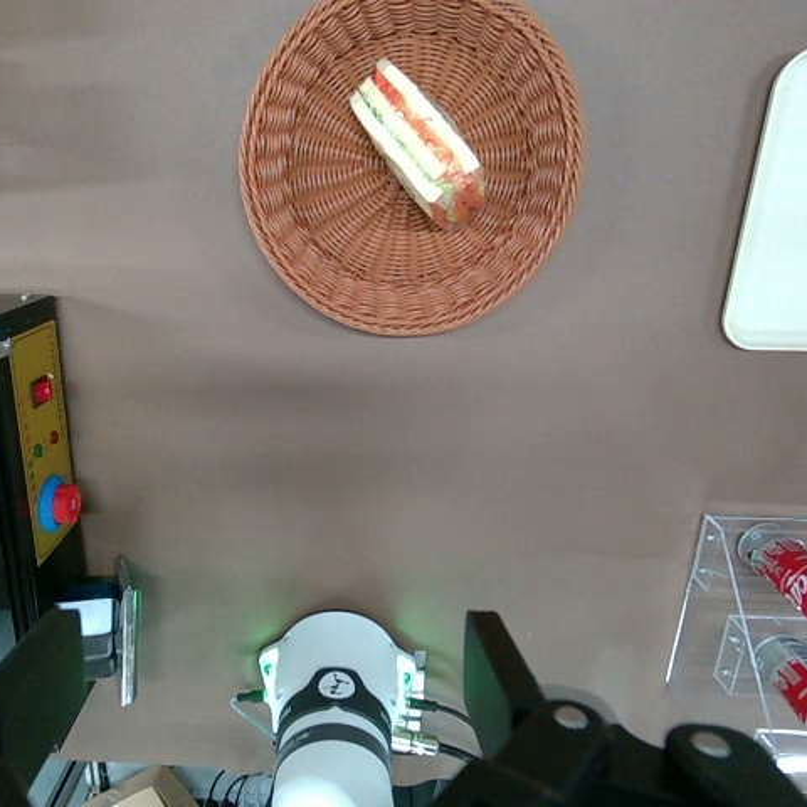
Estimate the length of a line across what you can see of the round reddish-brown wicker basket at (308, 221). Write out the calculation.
Actual span ≈ 29.5 cm
Opposite edges: (239, 168), (584, 168)
Span in the image = 584 - 239 = 345 px
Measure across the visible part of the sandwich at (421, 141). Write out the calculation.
Actual span ≈ 5.8 cm
Opposite edges: (388, 166), (451, 121)
Span in the image = √((451 - 388)² + (166 - 121)²) = 77 px
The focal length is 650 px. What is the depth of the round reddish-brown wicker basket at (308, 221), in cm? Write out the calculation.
Depth = focal length × actual span / span in the image = 650 × 29.5 / 345 = 55.6 cm
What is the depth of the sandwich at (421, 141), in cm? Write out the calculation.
Depth = focal length × actual span / span in the image = 650 × 5.8 / 77 = 49.0 cm
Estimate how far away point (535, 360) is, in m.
0.666
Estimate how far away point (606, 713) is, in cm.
80.5
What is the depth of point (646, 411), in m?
0.677
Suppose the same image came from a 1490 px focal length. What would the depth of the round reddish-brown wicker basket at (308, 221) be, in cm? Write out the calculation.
Depth = focal length × actual span / span in the image = 1490 × 29.5 / 345 = 127.4 cm
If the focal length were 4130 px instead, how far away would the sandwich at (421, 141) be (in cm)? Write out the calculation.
Depth = focal length × actual span / span in the image = 4130 × 5.8 / 77 = 311.1 cm
